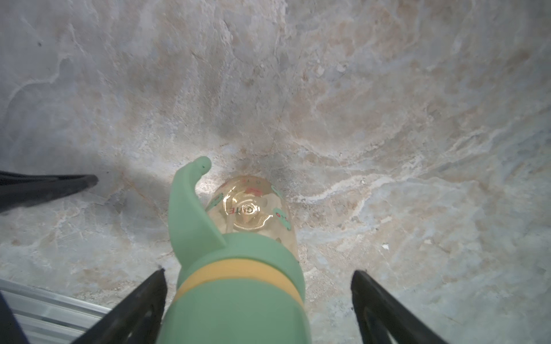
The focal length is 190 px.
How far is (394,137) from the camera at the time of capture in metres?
0.17

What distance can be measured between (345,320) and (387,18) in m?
0.29

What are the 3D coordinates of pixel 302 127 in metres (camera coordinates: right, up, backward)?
(0.034, 0.036, -0.165)

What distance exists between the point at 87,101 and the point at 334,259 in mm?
263

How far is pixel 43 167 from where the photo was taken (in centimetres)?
16.9

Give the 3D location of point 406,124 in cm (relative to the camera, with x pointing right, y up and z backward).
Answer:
(12.4, 3.8, -16.7)

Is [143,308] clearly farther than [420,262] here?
No

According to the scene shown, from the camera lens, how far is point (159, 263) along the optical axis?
0.660 ft

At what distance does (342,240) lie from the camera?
199 millimetres

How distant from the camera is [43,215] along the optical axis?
18.2 centimetres

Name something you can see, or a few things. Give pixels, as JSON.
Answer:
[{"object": "mint collar", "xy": [191, 214]}, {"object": "yellow ring", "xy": [238, 274]}, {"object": "mint cap", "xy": [232, 312]}]

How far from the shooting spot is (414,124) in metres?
0.17

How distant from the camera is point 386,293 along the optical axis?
0.08 m

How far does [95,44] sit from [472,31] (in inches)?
11.23

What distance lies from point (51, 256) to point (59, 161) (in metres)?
0.10

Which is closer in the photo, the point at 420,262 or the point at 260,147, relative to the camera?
the point at 260,147

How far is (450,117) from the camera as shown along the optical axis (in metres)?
0.17

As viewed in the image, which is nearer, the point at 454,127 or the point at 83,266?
the point at 454,127
